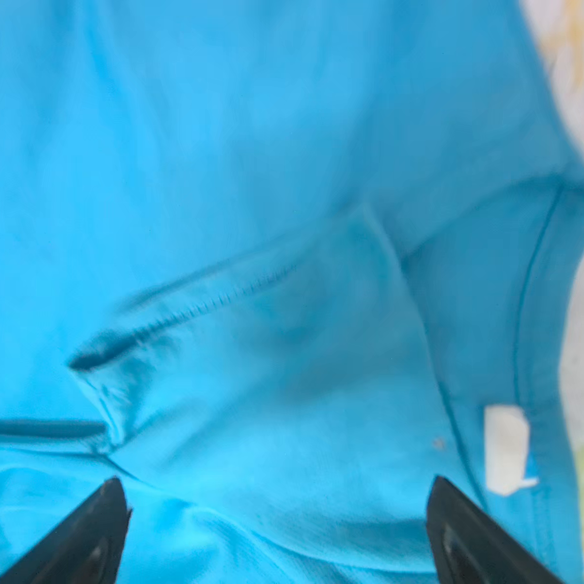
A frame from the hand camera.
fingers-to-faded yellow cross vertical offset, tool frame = 0.115 meters up
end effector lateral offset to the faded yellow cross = 0.095 meters right
